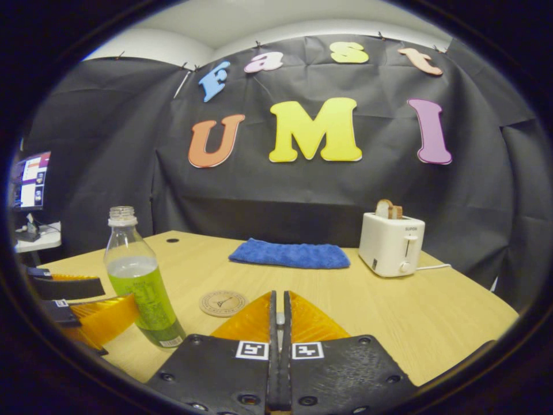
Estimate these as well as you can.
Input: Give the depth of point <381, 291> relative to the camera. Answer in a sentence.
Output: Its depth is about 318 mm.
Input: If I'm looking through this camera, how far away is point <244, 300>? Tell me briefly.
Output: Maybe 303 mm.
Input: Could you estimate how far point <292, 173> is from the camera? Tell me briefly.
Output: Roughly 695 mm from the viewpoint.
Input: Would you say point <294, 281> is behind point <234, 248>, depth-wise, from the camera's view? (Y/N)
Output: N
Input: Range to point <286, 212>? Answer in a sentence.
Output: The depth is 699 mm.
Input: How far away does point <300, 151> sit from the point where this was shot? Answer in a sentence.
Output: Point <300, 151> sits about 688 mm away.
